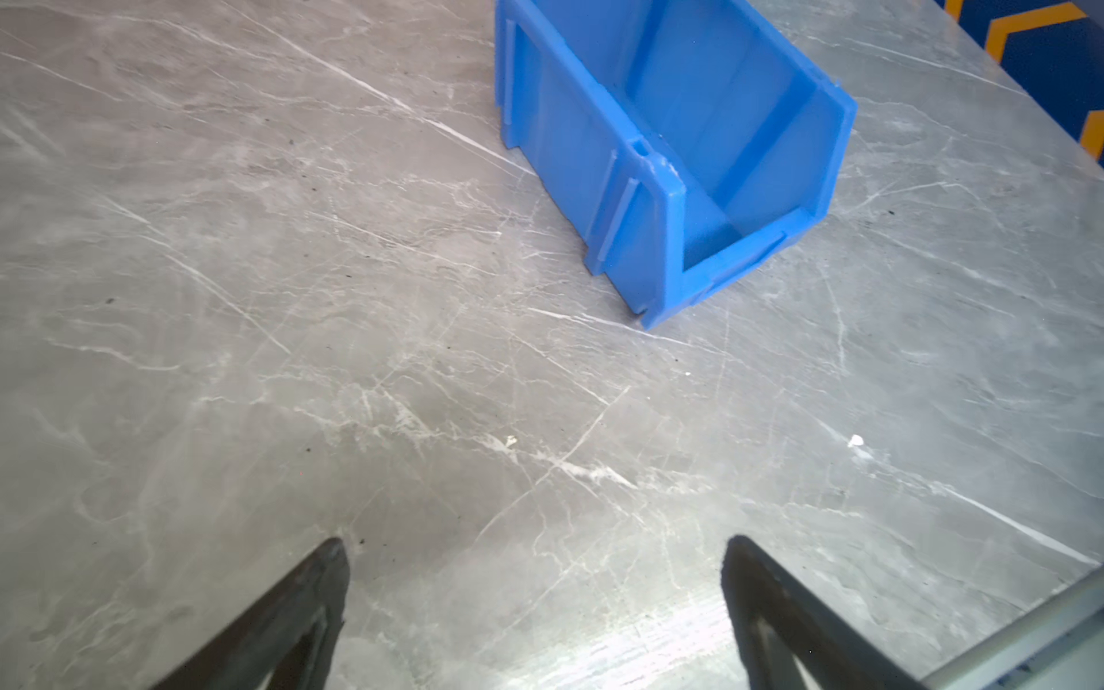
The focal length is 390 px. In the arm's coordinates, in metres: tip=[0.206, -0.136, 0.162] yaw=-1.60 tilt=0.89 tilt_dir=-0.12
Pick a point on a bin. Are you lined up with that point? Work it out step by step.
Bin: pixel (676, 123)
Spot straight below the gripper: (505, 540)
Error right in the image ≈ 0.144 m
Error up in the image ≈ 0.314 m
Image right, in the arm's axes = (cos(yaw), sin(yaw)) = (cos(-1.60), sin(-1.60)) = (-0.029, -1.000)
Image up, in the arm's axes = (-sin(yaw), cos(yaw)) = (1.000, -0.029)
Move = error right × image right + error up × image up = 0.144 × (-0.029, -1.000) + 0.314 × (1.000, -0.029) = (0.310, -0.153) m
New position = tip + move = (0.206, -0.136) + (0.310, -0.153) = (0.516, -0.289) m
Length of the move = √(0.310² + (-0.153)²) = 0.346 m
Lined up (within 0.02 m)? 0.346 ≥ 0.02, so no
